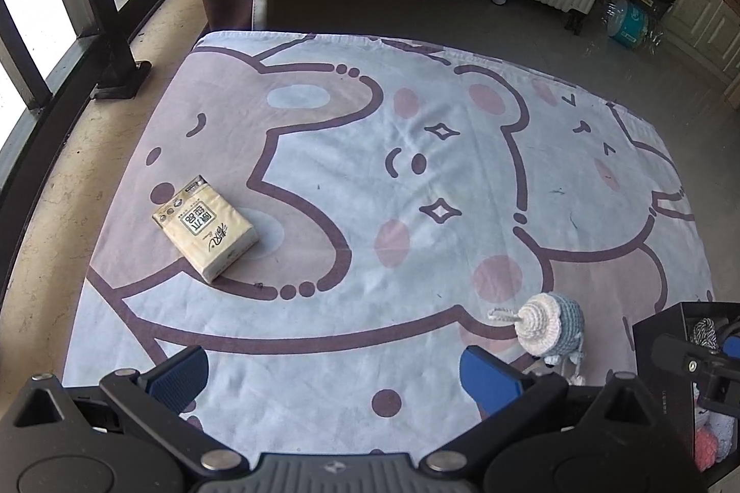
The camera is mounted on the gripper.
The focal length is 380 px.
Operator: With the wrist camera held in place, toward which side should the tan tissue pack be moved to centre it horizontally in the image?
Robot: right
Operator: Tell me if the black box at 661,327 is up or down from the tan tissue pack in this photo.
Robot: down
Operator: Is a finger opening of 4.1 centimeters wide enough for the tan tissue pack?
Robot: no
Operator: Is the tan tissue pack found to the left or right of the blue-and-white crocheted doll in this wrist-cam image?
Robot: left
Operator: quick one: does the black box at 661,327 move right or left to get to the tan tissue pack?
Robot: left
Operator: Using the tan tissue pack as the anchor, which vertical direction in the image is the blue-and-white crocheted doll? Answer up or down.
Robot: down
